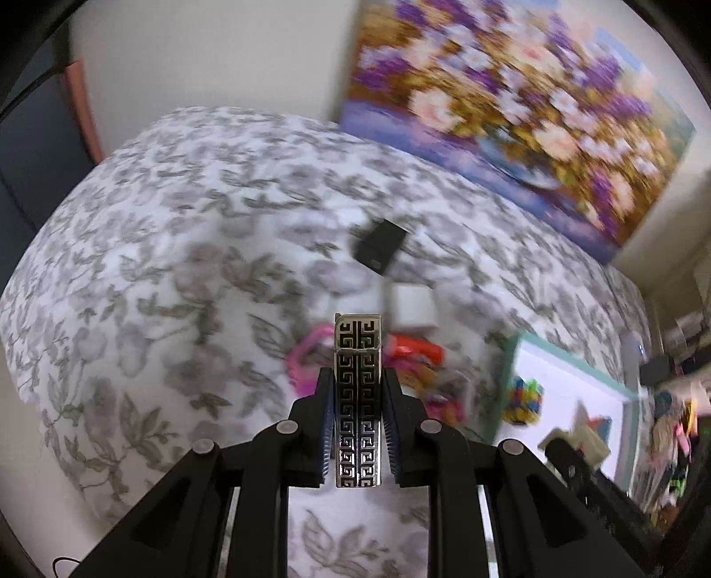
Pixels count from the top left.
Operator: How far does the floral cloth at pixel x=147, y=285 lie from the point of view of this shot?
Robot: About 242 mm
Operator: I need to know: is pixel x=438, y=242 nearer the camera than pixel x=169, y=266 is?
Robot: No
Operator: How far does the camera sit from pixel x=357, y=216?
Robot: About 308 mm
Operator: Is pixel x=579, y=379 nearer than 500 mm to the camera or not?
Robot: Yes
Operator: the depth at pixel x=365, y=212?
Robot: About 309 mm
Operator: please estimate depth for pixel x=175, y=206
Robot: About 298 mm
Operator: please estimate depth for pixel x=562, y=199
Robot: About 339 mm
